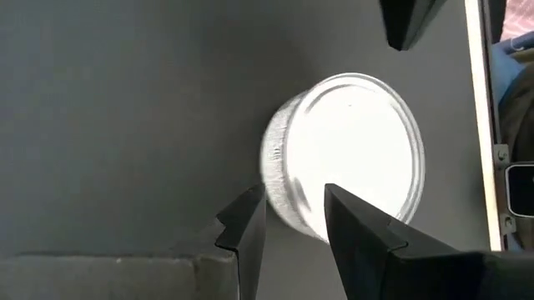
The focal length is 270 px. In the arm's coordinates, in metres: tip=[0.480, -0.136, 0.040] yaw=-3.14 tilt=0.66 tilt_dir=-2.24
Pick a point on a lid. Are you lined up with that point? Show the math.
Lid: pixel (355, 144)
Going straight down, the gripper lands at: (284, 199)
Gap right in the picture ≈ 0.038 m
Gap up in the picture ≈ 0.027 m
Picture right, in the arm's axes = (cos(yaw), sin(yaw)) = (cos(-3.14), sin(-3.14)) = (-1.000, -0.002)
Picture up, in the arm's axes = (-sin(yaw), cos(yaw)) = (0.002, -1.000)
Move = gap right * picture right + gap up * picture up = 0.038 * (-1.000, -0.002) + 0.027 * (0.002, -1.000) = (-0.038, -0.027) m
Goal = tip + move = (0.480, -0.136) + (-0.038, -0.027) = (0.442, -0.163) m
Distance to move = sqrt((-0.038)^2 + (-0.027)^2) = 0.047 m
Lined up (within 0.02 m)? 0.047 >= 0.02, so no
